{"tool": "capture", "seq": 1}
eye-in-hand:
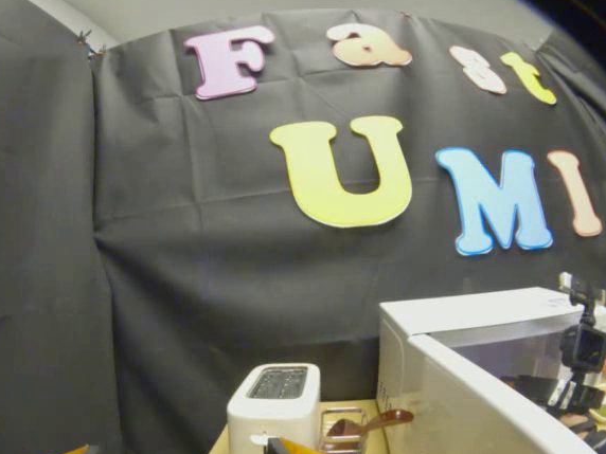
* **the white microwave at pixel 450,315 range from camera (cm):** 55.6
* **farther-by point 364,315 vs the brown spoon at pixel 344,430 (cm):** 33.5
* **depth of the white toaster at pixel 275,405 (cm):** 41.2
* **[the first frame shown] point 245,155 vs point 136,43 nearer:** point 245,155
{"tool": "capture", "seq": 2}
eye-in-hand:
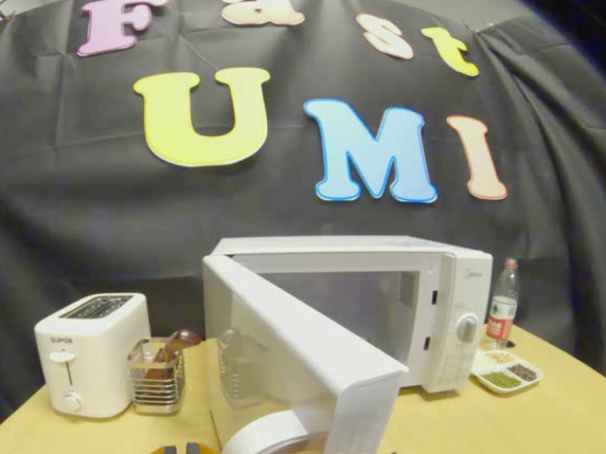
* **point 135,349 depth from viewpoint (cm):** 44.8
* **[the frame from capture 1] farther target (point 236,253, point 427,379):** point 236,253
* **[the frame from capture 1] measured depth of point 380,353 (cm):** 71.7
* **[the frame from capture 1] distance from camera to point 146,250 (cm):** 77.4
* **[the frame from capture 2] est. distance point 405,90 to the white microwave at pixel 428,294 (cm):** 79.3
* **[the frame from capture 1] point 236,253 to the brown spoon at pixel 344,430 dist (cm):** 50.7
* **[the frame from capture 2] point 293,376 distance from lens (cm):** 14.4
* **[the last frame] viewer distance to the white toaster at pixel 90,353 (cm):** 36.2
